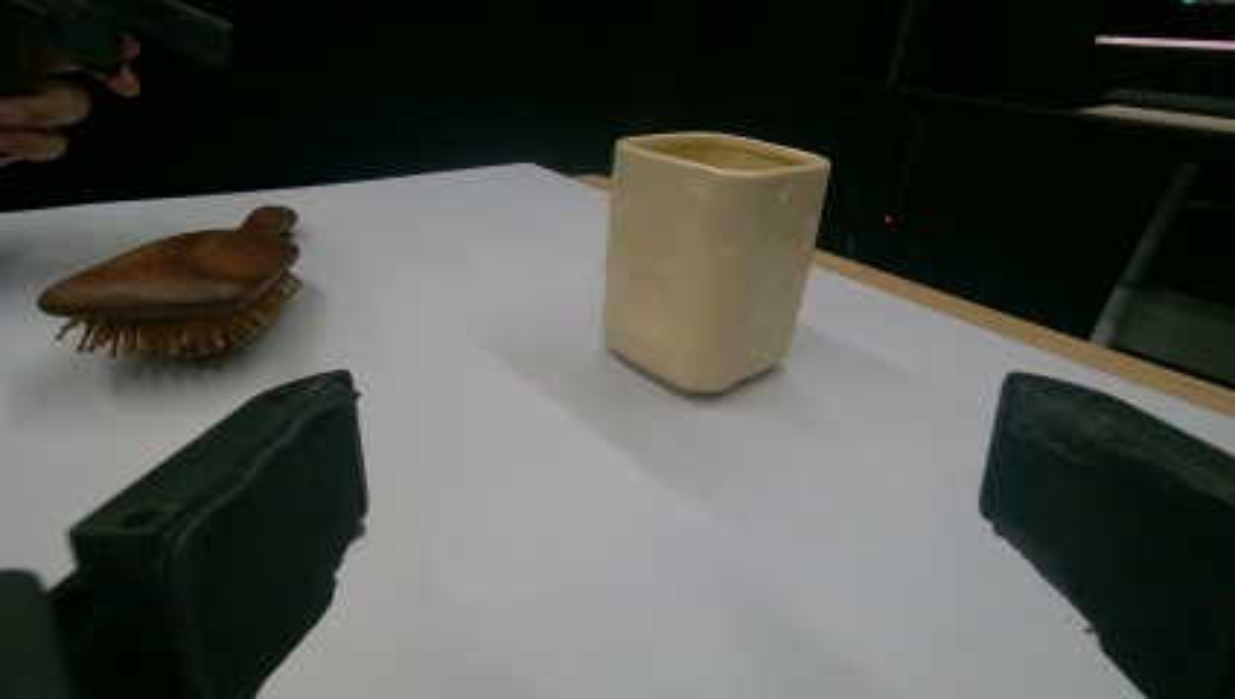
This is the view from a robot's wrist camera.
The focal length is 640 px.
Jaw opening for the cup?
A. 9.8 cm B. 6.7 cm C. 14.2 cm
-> A
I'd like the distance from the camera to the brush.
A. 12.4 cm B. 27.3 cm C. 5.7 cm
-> B
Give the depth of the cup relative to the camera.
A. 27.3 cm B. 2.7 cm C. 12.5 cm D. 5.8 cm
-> A
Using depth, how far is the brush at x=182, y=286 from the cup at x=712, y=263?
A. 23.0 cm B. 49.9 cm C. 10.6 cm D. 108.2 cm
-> A
